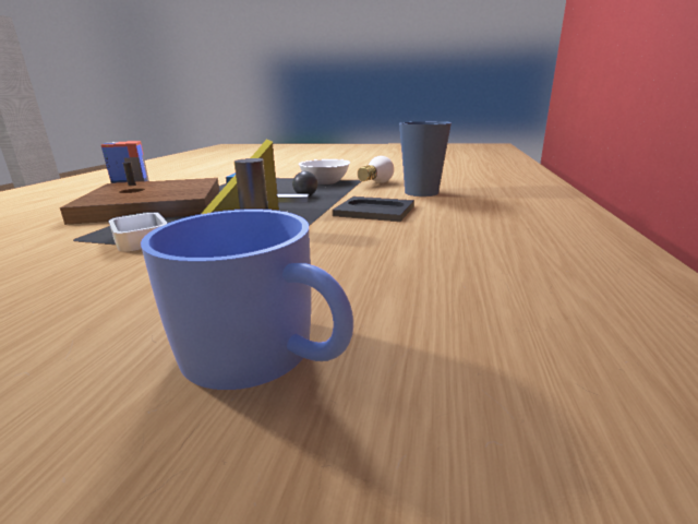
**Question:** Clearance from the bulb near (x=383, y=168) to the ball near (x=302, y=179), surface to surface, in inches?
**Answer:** About 3.3 inches

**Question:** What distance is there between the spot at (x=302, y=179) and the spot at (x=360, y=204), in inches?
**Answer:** About 4.1 inches

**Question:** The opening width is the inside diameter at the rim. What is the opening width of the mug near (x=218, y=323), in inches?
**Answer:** About 3.2 inches

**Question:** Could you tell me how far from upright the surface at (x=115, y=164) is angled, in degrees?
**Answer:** About 0 deg

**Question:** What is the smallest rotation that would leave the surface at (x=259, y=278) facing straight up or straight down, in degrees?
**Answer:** About 89 deg

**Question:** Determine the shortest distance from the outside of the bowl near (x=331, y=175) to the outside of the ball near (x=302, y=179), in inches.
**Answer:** About 2.0 inches

